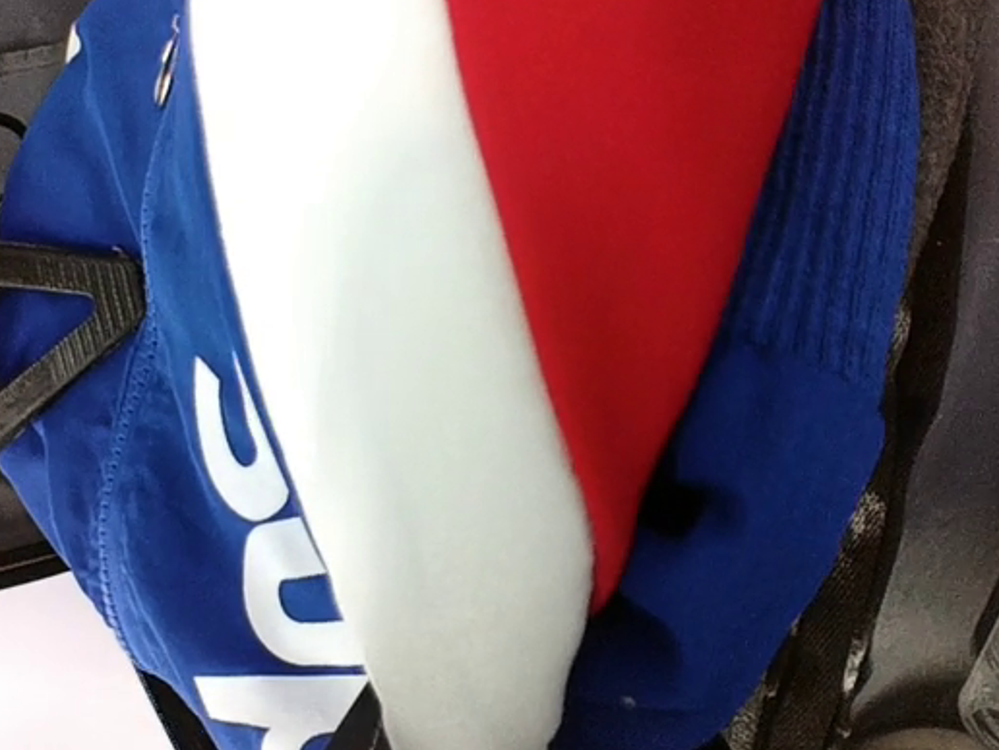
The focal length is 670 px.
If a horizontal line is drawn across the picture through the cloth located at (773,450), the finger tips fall below it.
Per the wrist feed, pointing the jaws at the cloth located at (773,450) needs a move up.
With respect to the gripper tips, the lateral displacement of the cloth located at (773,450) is 0.024m to the right.
